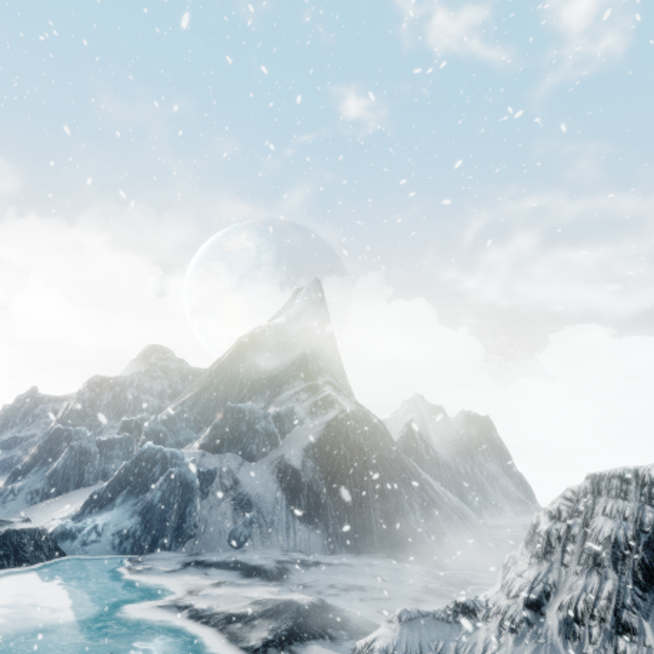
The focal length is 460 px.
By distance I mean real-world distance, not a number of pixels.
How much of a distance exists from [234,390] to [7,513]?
25.3 meters

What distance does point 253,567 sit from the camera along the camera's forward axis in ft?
63.8

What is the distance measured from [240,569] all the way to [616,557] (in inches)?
571

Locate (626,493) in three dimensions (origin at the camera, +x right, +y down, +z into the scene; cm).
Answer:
(688, 396, 1127)

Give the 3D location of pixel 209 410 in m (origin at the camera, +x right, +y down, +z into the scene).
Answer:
(-13.34, 9.69, 49.74)

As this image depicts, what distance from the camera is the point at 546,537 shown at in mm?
11522

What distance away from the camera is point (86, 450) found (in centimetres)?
3676

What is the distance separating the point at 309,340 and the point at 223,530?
31631 mm

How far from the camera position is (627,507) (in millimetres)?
10968

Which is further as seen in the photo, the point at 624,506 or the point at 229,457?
the point at 229,457

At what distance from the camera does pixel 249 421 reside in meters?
36.0

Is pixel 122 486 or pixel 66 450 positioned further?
pixel 66 450

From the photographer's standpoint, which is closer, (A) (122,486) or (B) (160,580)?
(B) (160,580)

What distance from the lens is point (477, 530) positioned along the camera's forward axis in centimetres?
3935

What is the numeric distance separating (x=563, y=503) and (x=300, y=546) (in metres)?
18.5

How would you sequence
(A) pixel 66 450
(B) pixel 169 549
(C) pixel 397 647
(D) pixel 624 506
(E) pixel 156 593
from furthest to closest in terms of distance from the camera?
(A) pixel 66 450
(B) pixel 169 549
(E) pixel 156 593
(D) pixel 624 506
(C) pixel 397 647

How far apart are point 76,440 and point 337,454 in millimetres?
22910

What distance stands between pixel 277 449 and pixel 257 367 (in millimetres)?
20625

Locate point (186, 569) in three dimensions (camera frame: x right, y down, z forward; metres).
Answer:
(-6.16, 10.60, 19.16)

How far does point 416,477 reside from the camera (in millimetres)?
36091

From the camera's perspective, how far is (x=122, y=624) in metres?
11.9

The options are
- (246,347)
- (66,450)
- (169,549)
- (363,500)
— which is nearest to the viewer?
(169,549)

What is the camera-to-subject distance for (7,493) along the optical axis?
31622mm
